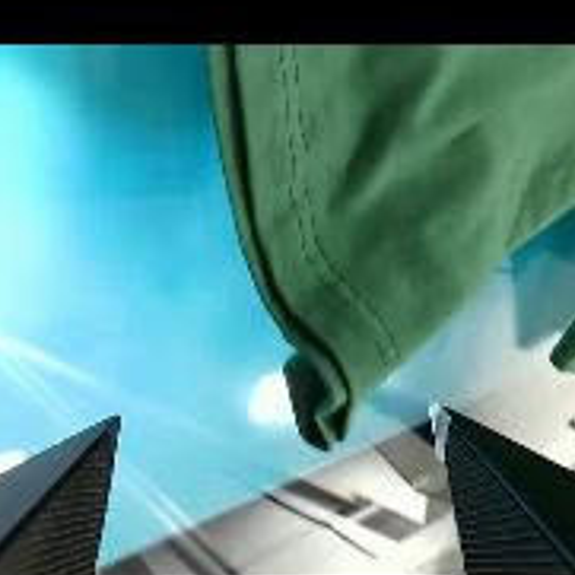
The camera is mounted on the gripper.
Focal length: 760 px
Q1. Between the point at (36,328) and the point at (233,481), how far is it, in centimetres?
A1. 14.3

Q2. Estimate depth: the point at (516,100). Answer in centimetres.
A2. 28.1

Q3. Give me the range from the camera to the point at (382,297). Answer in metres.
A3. 0.250

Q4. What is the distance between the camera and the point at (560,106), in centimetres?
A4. 32.0

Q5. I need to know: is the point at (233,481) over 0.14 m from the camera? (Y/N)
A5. Y

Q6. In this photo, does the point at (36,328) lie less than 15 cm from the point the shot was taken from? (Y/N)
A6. N

